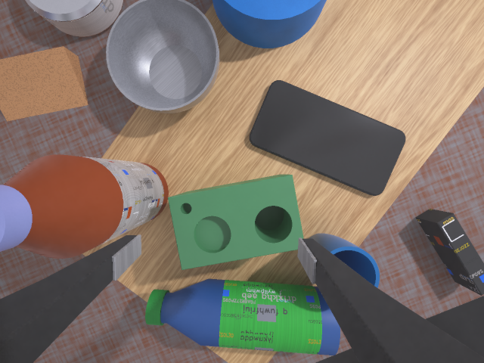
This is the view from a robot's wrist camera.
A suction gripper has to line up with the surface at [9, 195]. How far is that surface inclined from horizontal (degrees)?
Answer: about 90°
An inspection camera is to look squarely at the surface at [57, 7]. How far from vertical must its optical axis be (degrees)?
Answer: about 0°
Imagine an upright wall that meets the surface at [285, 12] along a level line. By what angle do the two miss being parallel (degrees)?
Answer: about 90°
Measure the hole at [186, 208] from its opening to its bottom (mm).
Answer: about 10 mm
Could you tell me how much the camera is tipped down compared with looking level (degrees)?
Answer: about 88°
